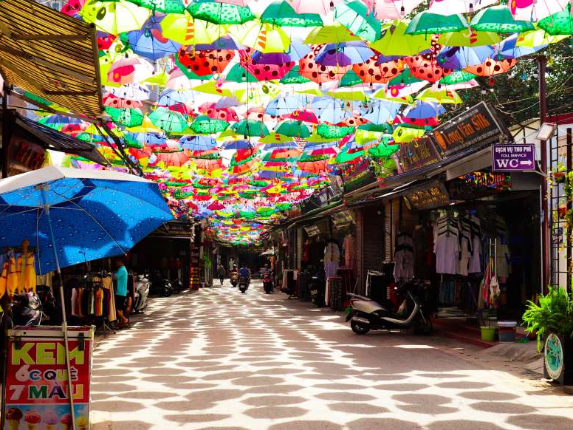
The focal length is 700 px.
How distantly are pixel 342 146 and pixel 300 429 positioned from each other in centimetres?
1150

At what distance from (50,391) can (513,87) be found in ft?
70.7

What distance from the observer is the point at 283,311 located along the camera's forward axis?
72.5ft

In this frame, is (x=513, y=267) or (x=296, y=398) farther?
(x=513, y=267)

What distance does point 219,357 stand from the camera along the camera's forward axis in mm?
10458

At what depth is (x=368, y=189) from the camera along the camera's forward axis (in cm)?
1978

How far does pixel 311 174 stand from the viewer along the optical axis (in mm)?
21138

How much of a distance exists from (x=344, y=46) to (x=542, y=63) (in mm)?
3759

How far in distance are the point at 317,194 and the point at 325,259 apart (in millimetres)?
7048

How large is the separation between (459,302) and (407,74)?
8770 mm

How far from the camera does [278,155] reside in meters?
17.0

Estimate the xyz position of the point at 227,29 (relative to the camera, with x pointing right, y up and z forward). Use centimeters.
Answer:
(-71, 220, 840)

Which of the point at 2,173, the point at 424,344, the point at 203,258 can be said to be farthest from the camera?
the point at 203,258

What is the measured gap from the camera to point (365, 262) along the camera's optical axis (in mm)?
22434

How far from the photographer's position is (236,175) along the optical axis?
70.3ft

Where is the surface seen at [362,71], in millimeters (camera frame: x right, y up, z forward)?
(1063, 2014, 9868)

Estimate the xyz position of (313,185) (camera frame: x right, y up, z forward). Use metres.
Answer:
(0.98, 1.09, 25.48)

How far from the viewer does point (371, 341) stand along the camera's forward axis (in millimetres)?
12999

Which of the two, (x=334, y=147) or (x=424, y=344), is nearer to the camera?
(x=424, y=344)

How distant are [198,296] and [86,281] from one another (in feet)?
62.2

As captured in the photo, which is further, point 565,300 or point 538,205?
point 538,205

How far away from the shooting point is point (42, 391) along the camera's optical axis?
15.9 ft

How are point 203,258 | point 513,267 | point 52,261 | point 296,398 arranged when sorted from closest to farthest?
point 52,261 → point 296,398 → point 513,267 → point 203,258
